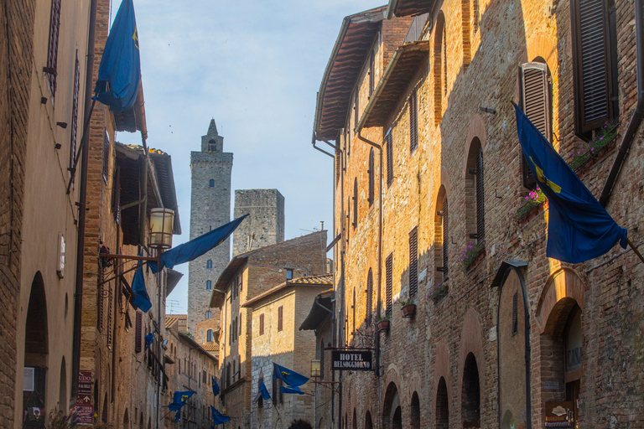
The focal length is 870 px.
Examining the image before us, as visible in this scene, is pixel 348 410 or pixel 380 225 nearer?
pixel 380 225

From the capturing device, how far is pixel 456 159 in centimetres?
1252

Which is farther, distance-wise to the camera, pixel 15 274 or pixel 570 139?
pixel 570 139

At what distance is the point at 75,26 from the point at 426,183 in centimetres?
647

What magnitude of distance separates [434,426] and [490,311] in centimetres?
320

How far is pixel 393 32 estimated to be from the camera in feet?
62.6

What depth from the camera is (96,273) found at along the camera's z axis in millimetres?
14289

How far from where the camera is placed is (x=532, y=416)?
8.71 meters

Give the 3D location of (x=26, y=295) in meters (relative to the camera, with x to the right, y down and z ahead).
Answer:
(-2.50, 0.68, 7.34)

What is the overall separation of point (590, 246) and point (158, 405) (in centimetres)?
2912

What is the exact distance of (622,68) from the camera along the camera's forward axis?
701cm

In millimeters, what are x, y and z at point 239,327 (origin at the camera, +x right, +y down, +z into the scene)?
(-4357, 5950, 45812)

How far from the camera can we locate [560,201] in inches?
247

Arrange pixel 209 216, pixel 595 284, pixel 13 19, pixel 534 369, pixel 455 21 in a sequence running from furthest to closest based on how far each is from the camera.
pixel 209 216, pixel 455 21, pixel 534 369, pixel 595 284, pixel 13 19

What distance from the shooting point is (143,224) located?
19.5 metres

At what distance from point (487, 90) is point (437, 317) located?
4.03 meters

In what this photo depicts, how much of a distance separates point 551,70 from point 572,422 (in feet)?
11.5

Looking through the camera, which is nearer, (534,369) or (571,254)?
(571,254)

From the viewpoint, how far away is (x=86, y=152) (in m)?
11.8

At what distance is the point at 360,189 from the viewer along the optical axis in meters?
21.8

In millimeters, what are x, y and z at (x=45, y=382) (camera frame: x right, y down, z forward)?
(-2876, 1750, 9039)

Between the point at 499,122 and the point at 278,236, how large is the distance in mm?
62865

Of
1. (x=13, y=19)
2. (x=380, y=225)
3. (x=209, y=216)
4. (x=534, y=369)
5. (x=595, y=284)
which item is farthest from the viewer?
(x=209, y=216)
